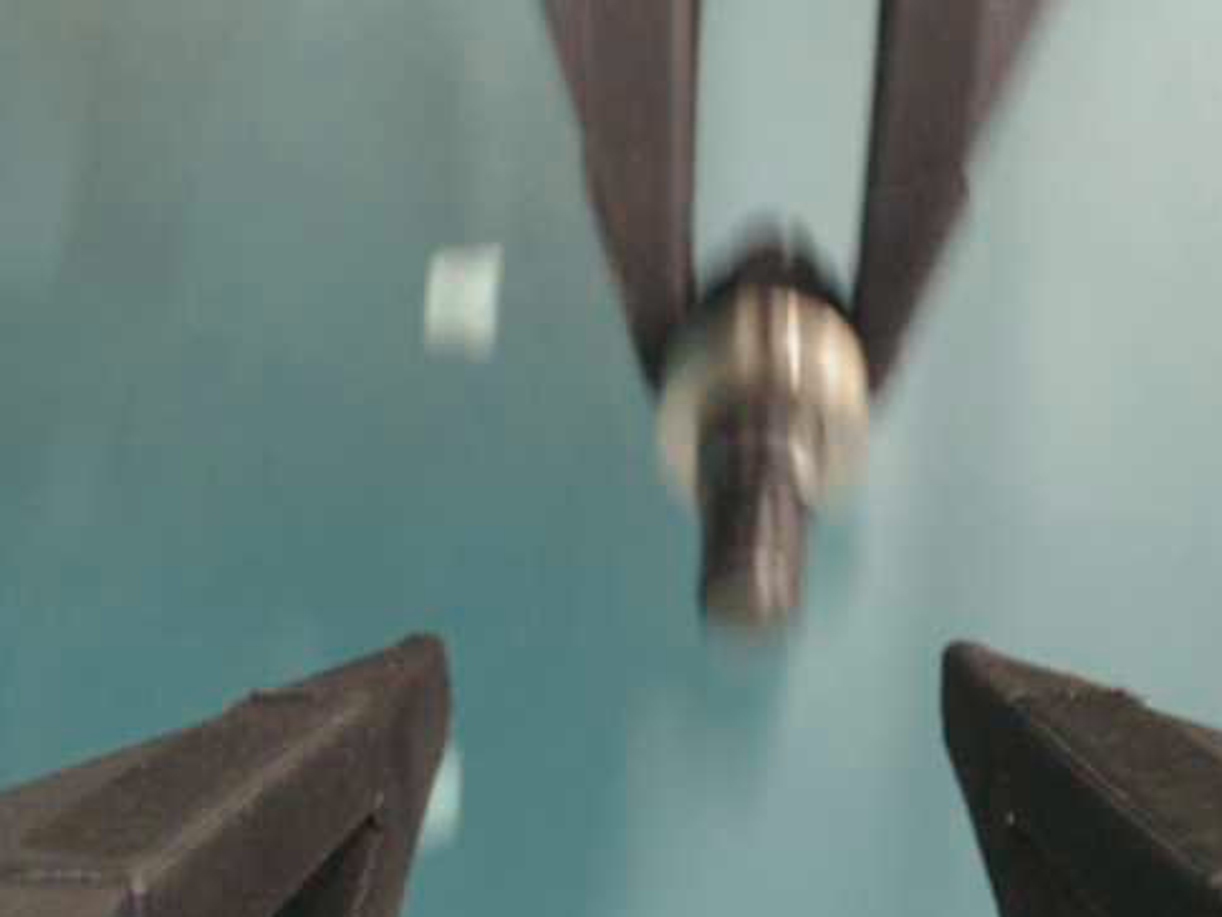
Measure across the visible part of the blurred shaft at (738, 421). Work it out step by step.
Physical size ≈ 2.3 cm
Opposite edges: (661, 389), (849, 469)
Size in the image = √((849 − 661)² + (469 − 389)²) = 204 px
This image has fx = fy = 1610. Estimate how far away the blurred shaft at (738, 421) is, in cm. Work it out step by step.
Depth = focal length × physical size / size in the image = 1610 × 2.3 / 204 = 18.2 cm
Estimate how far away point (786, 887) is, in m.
0.26
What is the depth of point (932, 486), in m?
0.29
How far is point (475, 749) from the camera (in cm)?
25.8
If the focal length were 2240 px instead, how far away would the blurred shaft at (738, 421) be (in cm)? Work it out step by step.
Depth = focal length × physical size / size in the image = 2240 × 2.3 / 204 = 25.3 cm
